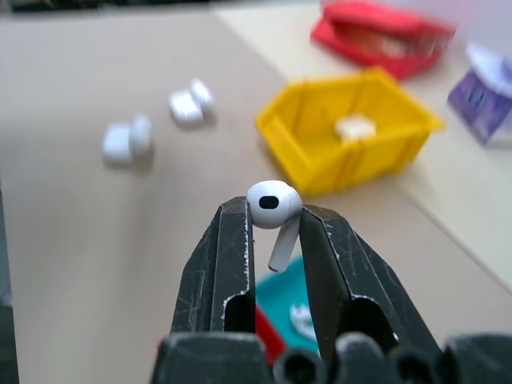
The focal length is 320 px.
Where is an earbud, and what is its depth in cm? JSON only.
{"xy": [274, 202], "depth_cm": 9.8}
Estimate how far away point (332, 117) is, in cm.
41.8
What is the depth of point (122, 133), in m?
0.34
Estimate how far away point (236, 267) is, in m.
0.06
